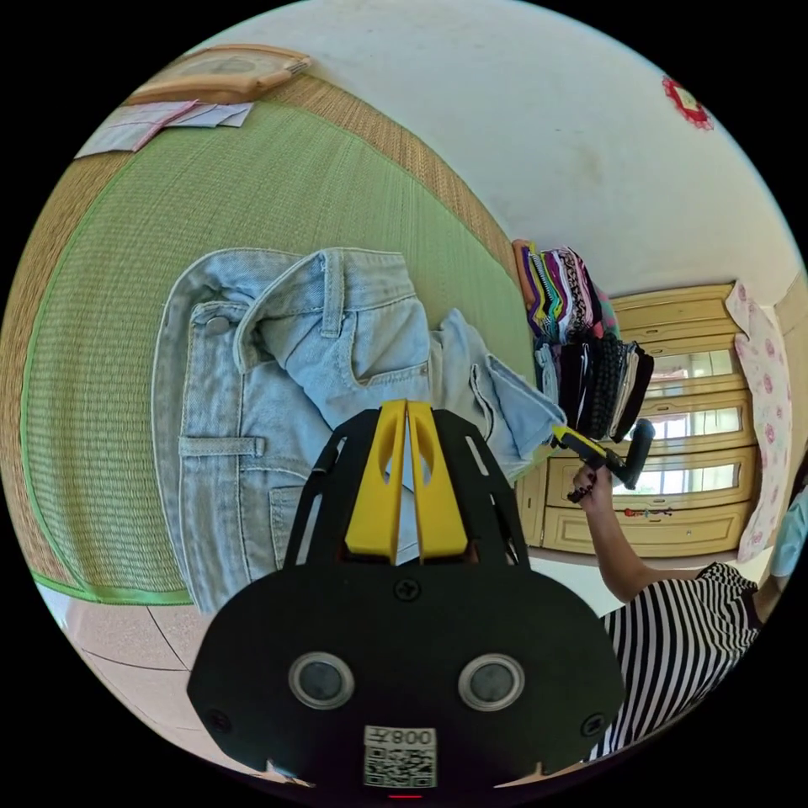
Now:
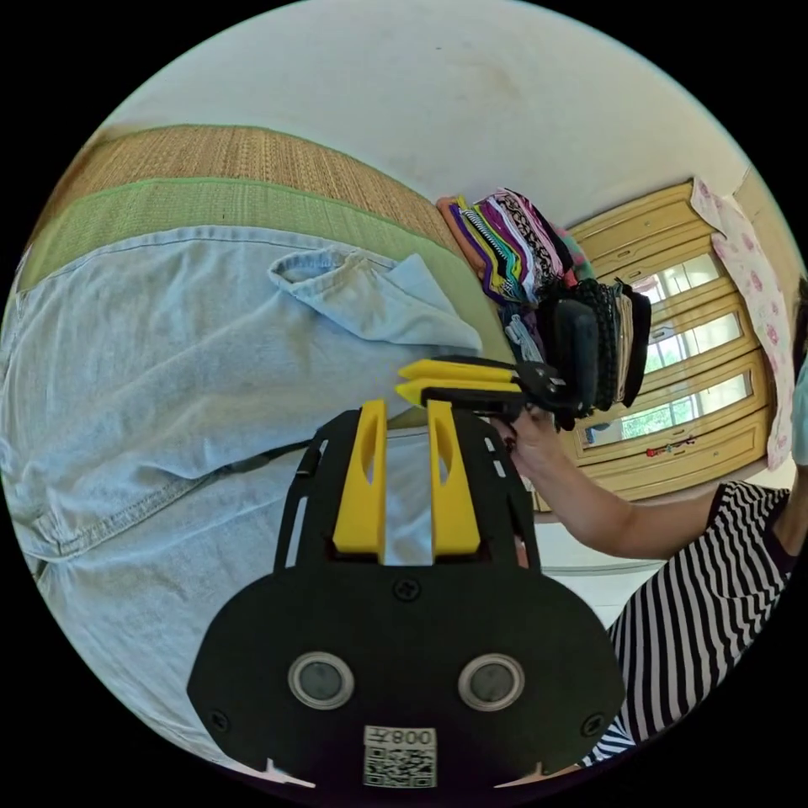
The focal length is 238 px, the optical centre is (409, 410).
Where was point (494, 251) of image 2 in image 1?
[545, 291]
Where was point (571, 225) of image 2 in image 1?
[615, 295]
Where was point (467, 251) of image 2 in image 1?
[524, 285]
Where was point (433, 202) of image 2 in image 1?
[511, 240]
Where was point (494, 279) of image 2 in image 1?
[538, 313]
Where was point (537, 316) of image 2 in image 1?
[562, 349]
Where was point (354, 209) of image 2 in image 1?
[465, 227]
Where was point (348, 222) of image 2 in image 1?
[461, 235]
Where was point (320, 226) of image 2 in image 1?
[447, 230]
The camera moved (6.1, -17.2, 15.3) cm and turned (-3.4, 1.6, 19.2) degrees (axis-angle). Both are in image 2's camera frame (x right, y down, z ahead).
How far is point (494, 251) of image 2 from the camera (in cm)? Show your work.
Match in image 1: (545, 291)
Lens distortion: too large to triangulate
Estimated depth ≈ 61.1 cm
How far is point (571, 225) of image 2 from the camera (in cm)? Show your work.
Match in image 1: (615, 295)
Lens distortion: too large to triangulate
Estimated depth ≈ 91.9 cm
